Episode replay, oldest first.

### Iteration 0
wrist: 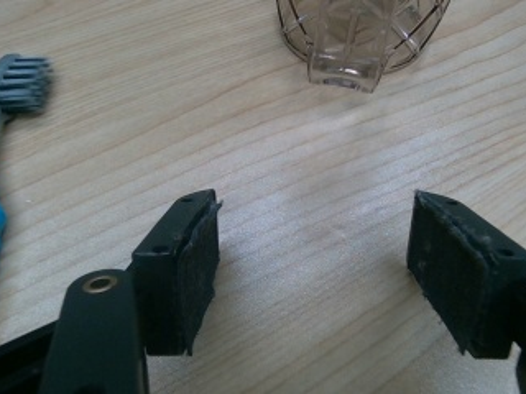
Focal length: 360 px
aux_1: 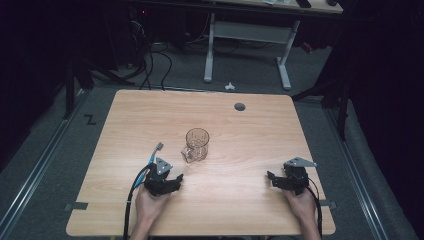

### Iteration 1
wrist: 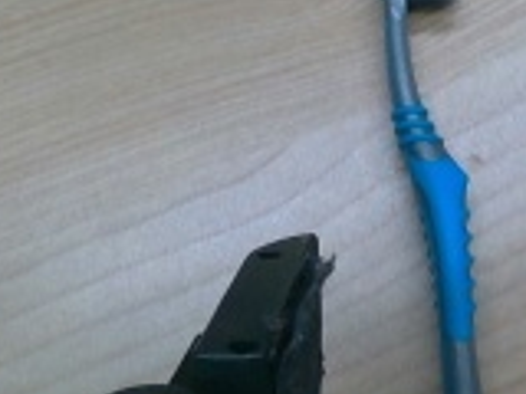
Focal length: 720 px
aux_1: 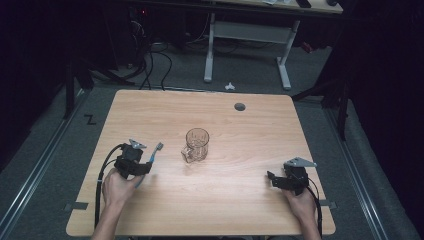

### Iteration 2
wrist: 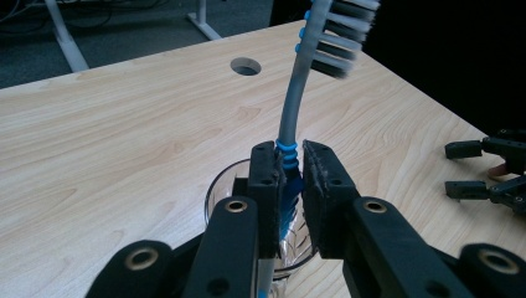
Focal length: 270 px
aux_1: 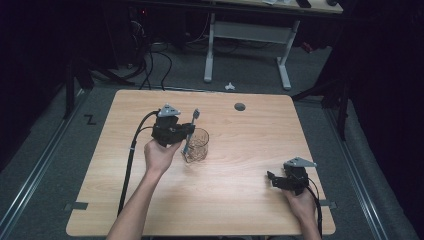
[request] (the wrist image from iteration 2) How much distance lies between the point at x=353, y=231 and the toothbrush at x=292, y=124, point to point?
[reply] 5 centimetres
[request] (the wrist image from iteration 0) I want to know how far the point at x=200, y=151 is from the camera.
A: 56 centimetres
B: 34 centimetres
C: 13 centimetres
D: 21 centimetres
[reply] C
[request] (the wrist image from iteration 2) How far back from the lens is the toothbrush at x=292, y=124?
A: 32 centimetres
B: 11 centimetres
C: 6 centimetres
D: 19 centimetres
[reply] B
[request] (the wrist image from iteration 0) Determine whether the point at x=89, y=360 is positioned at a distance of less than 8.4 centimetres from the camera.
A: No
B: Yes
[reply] B
